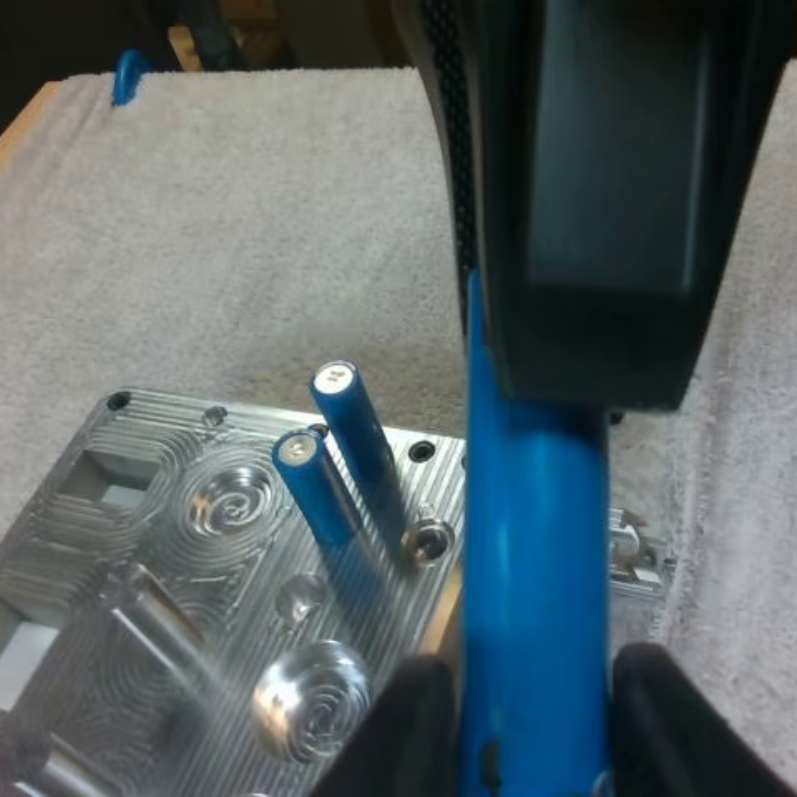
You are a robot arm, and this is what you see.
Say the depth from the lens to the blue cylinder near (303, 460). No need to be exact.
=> Approx. 33 centimetres
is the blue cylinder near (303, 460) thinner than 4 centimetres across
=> Yes
